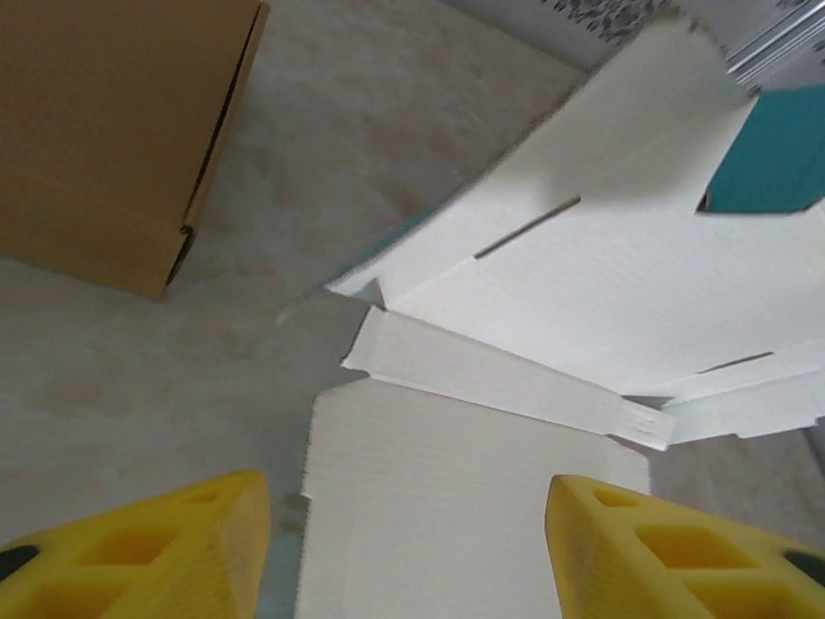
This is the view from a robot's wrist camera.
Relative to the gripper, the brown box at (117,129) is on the left.
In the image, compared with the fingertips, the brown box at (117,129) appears higher.
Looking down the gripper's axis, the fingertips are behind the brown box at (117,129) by 130 mm.
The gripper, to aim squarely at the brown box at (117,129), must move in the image up.
